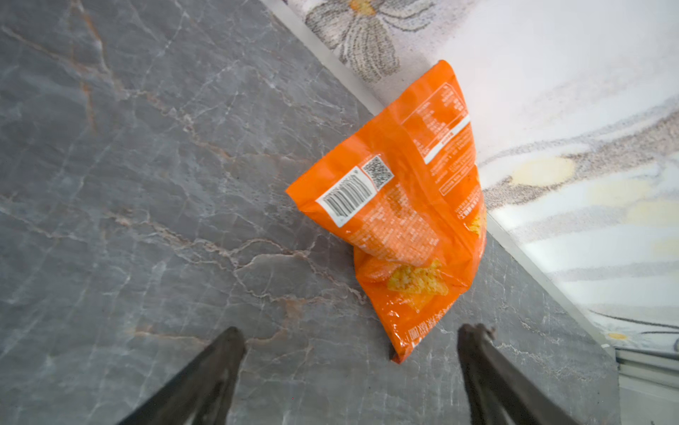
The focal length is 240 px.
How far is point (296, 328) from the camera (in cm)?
13.0
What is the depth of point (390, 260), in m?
0.13
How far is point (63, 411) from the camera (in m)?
0.08
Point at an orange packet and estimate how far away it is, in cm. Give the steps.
Location: (392, 192)
Endpoints: (355, 132), (474, 276)
Size in the image = sqrt((474 - 355)^2 + (276 - 132)^2) = 187 px
Physical size ≈ 11.1 cm
Distance from the camera = focal length * physical size / size in the image = 240 * 11.1 / 187 = 14.2 cm
